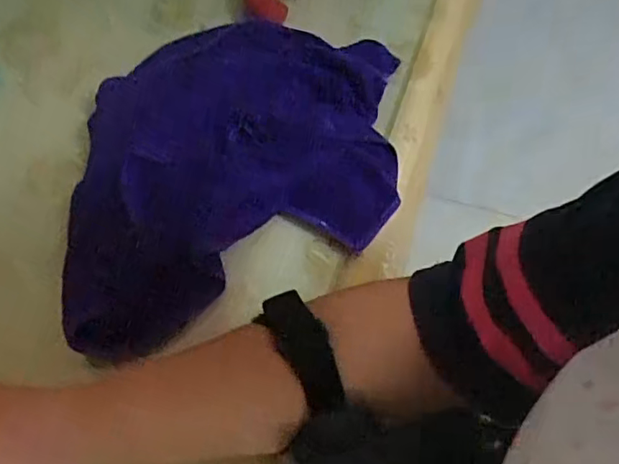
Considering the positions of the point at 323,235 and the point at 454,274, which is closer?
the point at 454,274

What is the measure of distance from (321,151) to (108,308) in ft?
0.609

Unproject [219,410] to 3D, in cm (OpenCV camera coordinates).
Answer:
(-4.6, 9.2, 28.9)

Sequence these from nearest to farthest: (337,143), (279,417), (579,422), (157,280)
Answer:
(579,422)
(279,417)
(157,280)
(337,143)

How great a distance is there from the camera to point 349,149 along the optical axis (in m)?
0.426

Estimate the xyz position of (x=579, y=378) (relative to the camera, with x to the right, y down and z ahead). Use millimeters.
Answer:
(114, 62, 248)

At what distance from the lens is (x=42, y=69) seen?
481mm

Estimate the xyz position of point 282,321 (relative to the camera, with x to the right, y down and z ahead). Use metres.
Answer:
(-0.015, 0.049, 0.311)

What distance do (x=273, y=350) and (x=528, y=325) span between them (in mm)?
127

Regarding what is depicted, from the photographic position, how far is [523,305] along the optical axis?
0.285 meters

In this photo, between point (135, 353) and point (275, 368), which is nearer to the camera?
point (275, 368)

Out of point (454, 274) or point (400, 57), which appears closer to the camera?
point (454, 274)

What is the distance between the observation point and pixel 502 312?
0.976 ft

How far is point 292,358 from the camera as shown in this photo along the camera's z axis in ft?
0.977

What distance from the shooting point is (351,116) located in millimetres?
442

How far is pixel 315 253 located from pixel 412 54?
0.212 m

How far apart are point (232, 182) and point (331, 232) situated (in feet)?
0.259

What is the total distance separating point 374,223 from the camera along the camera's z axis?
1.375 ft

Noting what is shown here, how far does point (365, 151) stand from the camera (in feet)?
1.418

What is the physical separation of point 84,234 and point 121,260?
33mm

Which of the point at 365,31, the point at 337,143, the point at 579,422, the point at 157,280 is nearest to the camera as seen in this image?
the point at 579,422

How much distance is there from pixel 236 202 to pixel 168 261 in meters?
0.064

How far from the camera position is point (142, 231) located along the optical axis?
386 mm
